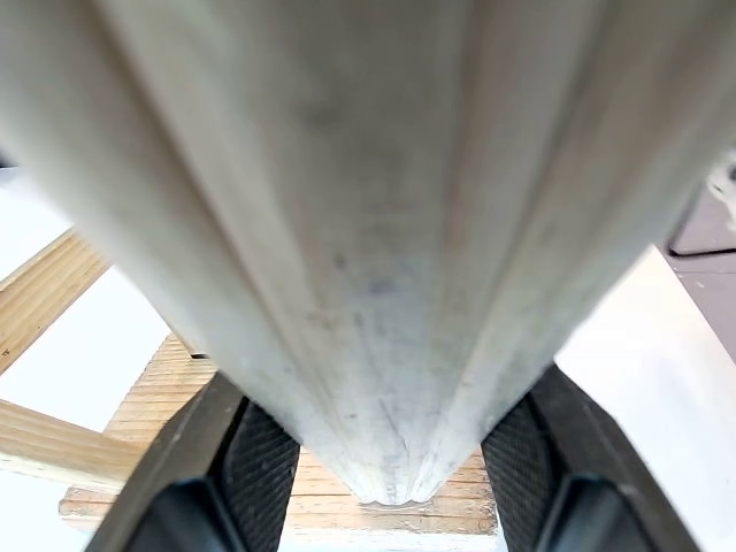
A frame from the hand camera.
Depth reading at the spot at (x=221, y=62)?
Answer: 1.1 inches
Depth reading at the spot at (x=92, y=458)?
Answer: 5.6 inches
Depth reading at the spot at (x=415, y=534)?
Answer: 5.2 inches
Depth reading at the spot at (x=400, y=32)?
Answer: 1.1 inches
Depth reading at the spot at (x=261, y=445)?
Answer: 2.6 inches
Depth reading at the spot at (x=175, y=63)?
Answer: 1.1 inches
